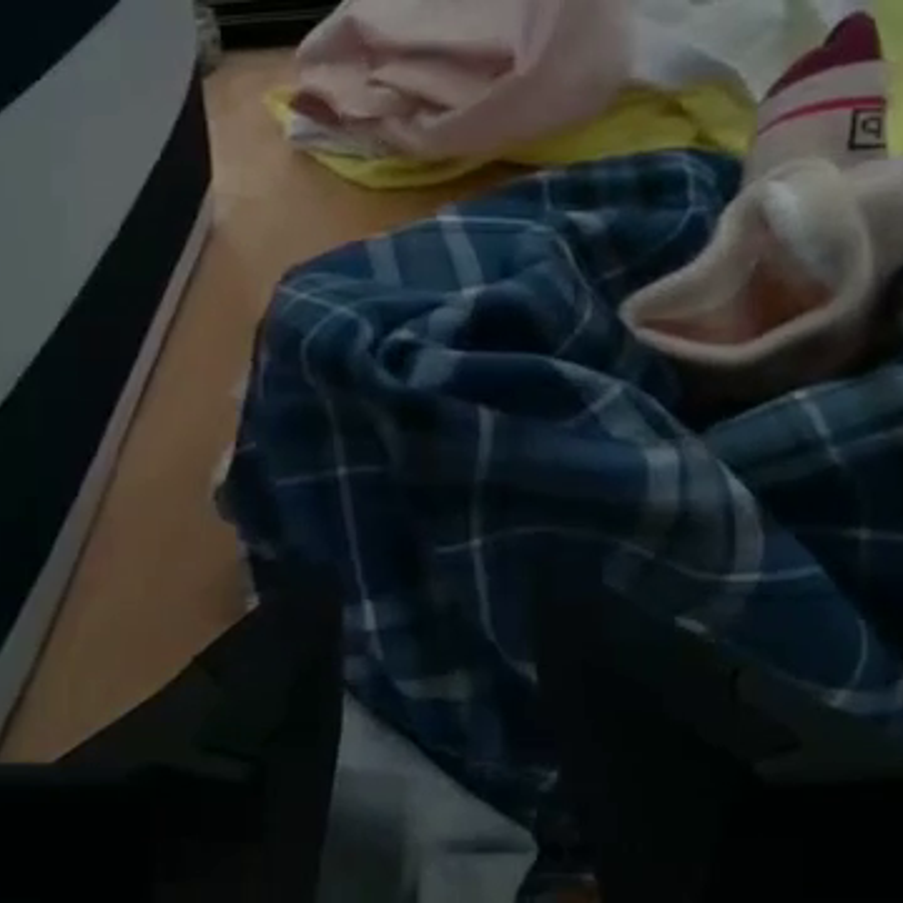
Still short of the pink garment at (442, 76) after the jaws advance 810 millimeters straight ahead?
No.

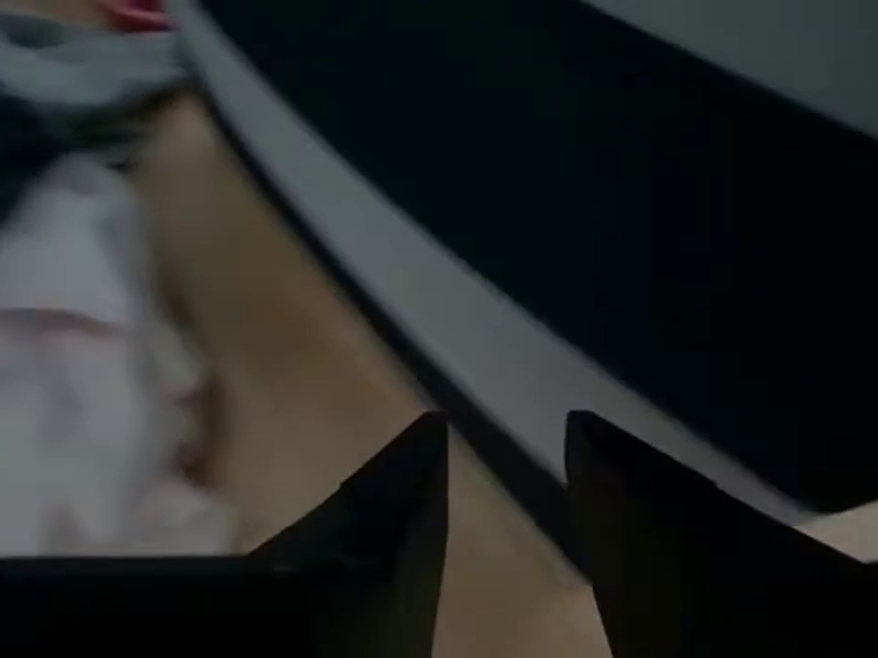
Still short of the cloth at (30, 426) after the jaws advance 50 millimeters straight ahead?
Yes.

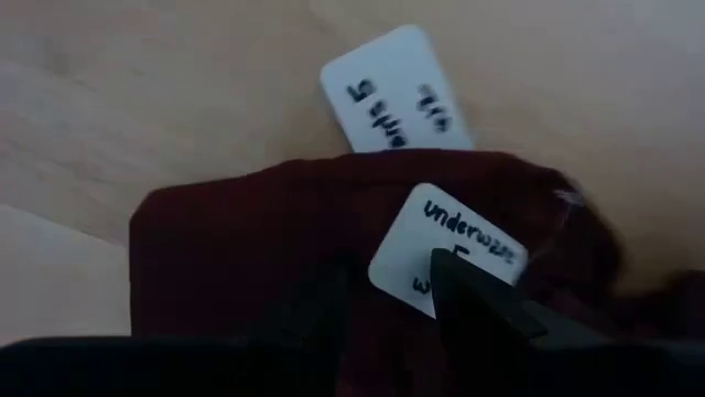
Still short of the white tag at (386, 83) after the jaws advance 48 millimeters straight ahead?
No.

